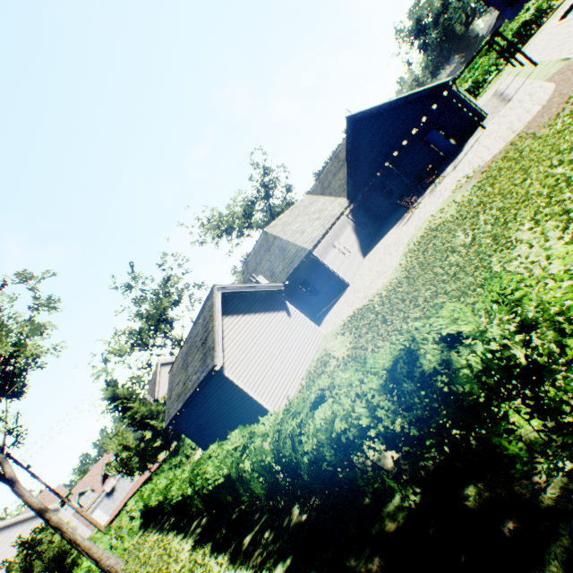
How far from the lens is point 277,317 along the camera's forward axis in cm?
1423

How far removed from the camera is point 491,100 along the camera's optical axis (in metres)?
22.0

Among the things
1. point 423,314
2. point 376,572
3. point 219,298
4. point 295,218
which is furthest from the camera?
point 295,218

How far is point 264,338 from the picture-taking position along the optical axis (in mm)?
13172

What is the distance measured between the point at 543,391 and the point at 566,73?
15.8 meters

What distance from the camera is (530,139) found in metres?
9.75

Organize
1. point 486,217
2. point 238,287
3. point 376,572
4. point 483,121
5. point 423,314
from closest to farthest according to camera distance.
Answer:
point 376,572 < point 423,314 < point 486,217 < point 238,287 < point 483,121

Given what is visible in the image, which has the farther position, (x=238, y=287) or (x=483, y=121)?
(x=483, y=121)

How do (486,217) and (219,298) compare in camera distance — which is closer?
(486,217)

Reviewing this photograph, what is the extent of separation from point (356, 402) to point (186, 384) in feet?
42.9

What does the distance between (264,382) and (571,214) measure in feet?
34.6

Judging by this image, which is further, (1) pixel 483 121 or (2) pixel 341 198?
(2) pixel 341 198

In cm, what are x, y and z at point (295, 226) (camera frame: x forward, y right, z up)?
(2377, 71, 501)

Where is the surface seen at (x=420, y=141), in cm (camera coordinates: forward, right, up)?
(2108, 985, 1070)

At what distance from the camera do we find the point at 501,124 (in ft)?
47.1

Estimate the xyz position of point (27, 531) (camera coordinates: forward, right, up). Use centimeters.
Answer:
(3662, -3313, -3130)

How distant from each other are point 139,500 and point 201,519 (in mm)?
12671

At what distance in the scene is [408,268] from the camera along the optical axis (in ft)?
36.1

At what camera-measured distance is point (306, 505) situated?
214 inches

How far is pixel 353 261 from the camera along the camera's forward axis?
20234mm

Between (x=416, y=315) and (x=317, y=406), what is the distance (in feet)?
14.3

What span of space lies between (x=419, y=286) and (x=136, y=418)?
44.1 metres

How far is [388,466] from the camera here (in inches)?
193
